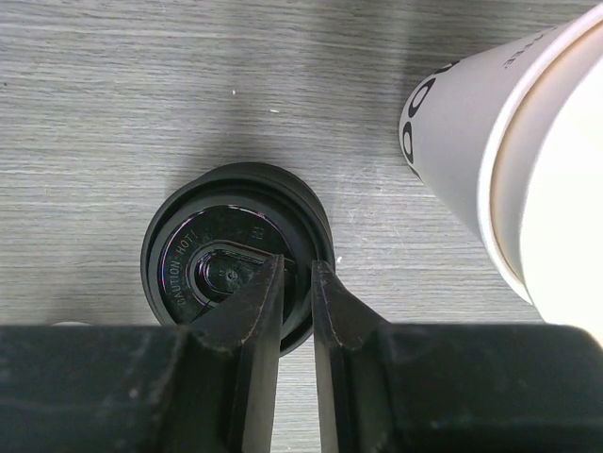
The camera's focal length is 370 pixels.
In the depth comparison of the point at (x=579, y=176) and the point at (x=421, y=63), the closer one is the point at (x=579, y=176).
The distance separating the point at (x=550, y=115) and the point at (x=78, y=278) is roughly 230 millimeters.
The distance separating the point at (x=477, y=76) and the point at (x=16, y=125) is roughly 205 millimeters.
Of the point at (x=550, y=115) and the point at (x=78, y=278), the more remote from the camera is the point at (x=78, y=278).
